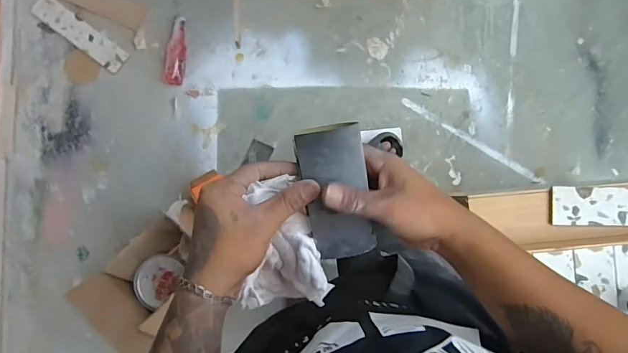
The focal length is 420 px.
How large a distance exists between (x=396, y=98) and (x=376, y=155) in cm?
98.5

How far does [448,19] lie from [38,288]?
149.0 cm

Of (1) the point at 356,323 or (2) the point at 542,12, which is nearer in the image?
(1) the point at 356,323

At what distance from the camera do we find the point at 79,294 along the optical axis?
1.00m

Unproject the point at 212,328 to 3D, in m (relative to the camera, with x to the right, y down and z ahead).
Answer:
(-0.082, 0.125, 0.347)

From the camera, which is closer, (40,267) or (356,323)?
(356,323)

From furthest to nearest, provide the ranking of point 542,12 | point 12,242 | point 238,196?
point 542,12 > point 12,242 > point 238,196

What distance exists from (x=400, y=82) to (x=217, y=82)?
56.6cm

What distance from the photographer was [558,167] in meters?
1.34

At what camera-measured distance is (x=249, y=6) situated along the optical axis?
130.1 centimetres

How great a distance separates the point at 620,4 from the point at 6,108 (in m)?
1.90

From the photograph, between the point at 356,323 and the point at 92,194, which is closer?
the point at 356,323

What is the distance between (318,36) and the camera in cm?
133.7

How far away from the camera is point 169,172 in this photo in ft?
4.27

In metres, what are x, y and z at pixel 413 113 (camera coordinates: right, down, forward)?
(0.315, -0.197, 1.331)

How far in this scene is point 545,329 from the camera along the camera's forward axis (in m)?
0.34

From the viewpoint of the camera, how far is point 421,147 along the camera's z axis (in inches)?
51.81

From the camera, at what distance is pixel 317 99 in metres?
1.30

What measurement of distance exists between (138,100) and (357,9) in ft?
2.36

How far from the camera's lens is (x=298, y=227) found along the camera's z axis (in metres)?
0.39

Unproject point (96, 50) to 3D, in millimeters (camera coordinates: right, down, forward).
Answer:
(-634, -367, 1292)

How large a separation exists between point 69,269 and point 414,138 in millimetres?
1124

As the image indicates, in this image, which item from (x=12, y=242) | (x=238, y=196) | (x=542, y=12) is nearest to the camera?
(x=238, y=196)
